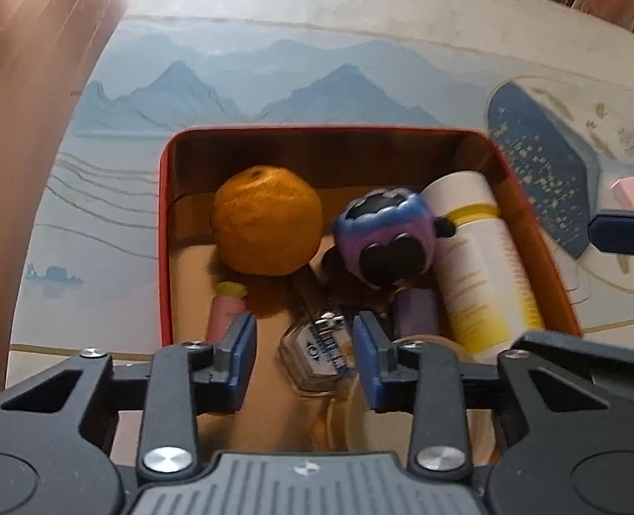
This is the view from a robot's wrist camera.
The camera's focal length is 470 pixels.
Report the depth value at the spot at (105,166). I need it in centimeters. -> Around 26.6 centimeters.
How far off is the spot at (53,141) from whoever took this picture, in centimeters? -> Around 118.5 centimeters.
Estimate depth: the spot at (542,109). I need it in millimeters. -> Around 388 millimeters.
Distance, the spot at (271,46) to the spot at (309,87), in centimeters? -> Around 5.8 centimeters.
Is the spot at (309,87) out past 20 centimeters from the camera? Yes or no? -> Yes.
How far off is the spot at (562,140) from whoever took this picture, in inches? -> Around 14.6 inches.
